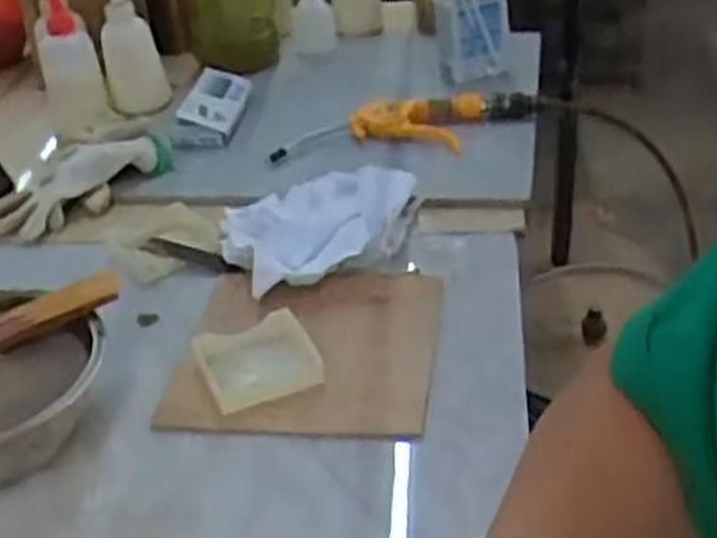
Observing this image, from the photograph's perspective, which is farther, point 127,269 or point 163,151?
point 163,151

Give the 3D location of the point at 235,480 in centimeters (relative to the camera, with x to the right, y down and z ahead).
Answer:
(-7.6, 13.0, 60.9)

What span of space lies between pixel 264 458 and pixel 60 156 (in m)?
0.487

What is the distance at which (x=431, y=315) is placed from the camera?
0.729 m

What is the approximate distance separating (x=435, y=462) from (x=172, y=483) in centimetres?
16.2

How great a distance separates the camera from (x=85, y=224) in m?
0.904

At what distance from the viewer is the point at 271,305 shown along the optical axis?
74.5cm

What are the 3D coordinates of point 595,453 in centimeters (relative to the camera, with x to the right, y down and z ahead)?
(8.5, 6.6, 35.0)

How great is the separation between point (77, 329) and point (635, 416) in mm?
439

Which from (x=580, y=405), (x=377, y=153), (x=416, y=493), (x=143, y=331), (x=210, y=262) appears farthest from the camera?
(x=377, y=153)

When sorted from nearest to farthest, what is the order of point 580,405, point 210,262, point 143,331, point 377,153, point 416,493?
point 580,405 < point 416,493 < point 143,331 < point 210,262 < point 377,153

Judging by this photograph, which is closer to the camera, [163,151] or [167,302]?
[167,302]

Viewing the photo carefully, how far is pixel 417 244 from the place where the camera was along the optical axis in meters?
0.814

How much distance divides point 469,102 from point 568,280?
608mm

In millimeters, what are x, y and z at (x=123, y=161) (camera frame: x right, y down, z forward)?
(-224, -103, 943)

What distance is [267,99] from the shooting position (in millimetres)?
1131

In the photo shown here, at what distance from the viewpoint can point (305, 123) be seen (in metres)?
1.153

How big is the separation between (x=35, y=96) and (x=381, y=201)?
56.1 cm

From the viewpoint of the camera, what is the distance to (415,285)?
0.753m

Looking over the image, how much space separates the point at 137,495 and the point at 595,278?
3.625 ft

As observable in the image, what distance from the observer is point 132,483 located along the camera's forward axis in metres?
0.616

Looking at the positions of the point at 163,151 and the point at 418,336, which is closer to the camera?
the point at 418,336

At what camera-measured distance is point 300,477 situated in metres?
0.605
